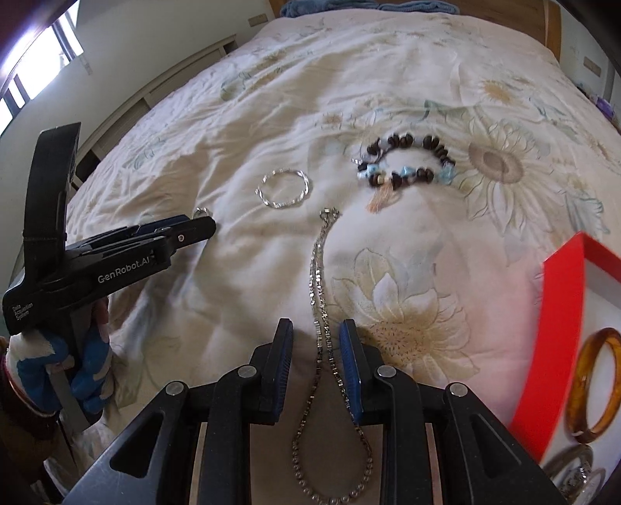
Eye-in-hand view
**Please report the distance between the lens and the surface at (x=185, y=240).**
The estimated depth of the surface at (x=185, y=240) from the camera is 6.1 in.

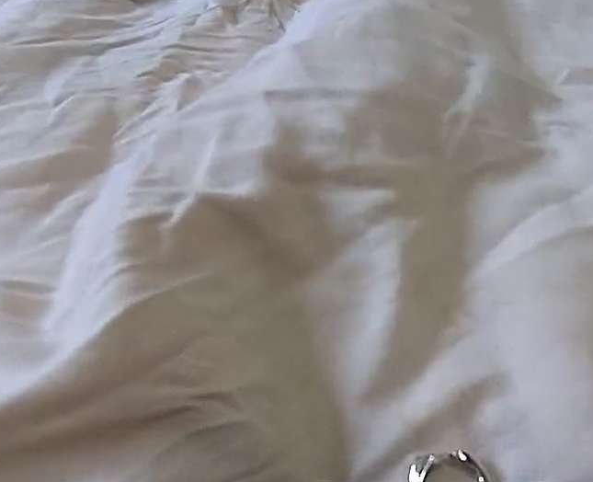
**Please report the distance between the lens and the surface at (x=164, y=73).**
The estimated depth of the surface at (x=164, y=73) from the camera is 8.5 in.

